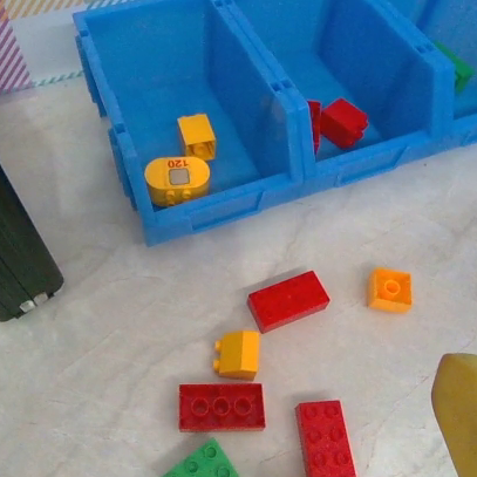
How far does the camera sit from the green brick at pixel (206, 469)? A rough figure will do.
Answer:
It's about 32 centimeters away.
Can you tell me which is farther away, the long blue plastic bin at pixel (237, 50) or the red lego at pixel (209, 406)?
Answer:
The long blue plastic bin, it's more distant.
